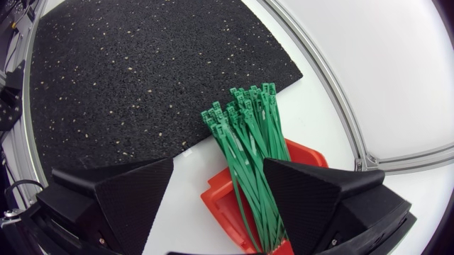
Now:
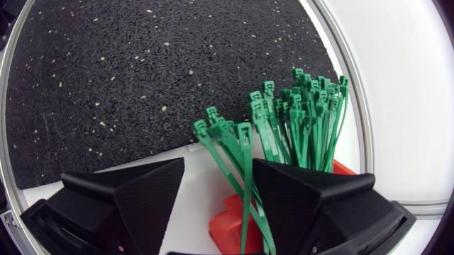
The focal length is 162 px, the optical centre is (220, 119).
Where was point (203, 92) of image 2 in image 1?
[182, 117]
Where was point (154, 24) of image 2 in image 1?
[137, 78]
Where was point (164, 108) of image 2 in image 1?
[160, 134]
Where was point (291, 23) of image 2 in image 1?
[241, 35]
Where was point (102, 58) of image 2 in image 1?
[110, 111]
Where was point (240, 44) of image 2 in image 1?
[199, 73]
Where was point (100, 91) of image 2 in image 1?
[117, 134]
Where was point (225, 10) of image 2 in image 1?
[184, 49]
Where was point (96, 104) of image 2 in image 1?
[117, 142]
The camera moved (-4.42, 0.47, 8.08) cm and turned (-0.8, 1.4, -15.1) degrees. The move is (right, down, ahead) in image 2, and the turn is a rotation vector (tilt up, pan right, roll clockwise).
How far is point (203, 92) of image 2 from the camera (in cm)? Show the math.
Match in image 1: (182, 117)
Lens distortion: small
With the camera's turn undone = (182, 117) rotated by (0.8, -1.4, 15.1) degrees = (180, 104)
Parallax in x = 180 - 203 = -23 px
Pixels from centre = 180 - 220 = -40 px
Depth = (focal length * move right - pixels from centre * move ahead) / parallax = (162 * (-4.42) - (-40) * 8.08) / (-23) = (-716.04 - (-323.2)) / (-23) = -392.84 / (-23) = 17.1 cm
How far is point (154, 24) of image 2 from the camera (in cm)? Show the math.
Match in image 1: (137, 78)
Lens distortion: too large to triangulate
Depth ~ 15.2 cm
